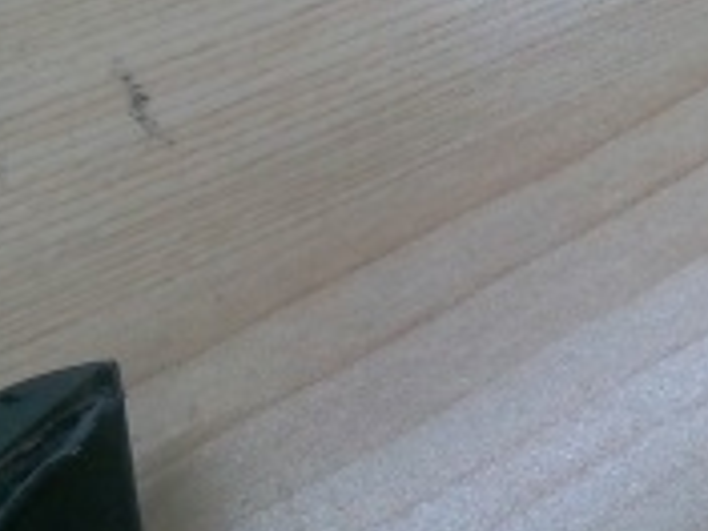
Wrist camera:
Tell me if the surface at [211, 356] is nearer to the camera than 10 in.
Yes.
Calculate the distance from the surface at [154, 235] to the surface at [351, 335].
About 1.2 in apart.
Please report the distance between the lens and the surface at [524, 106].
5.0 in or so.
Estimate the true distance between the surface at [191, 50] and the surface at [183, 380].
About 2.1 in apart.
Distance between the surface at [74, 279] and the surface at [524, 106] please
The distance is about 2.6 in.
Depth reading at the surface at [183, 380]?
Its depth is about 4.3 in.
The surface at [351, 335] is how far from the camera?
I'd estimate 4.3 in.
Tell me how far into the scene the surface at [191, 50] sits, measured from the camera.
5.4 in.
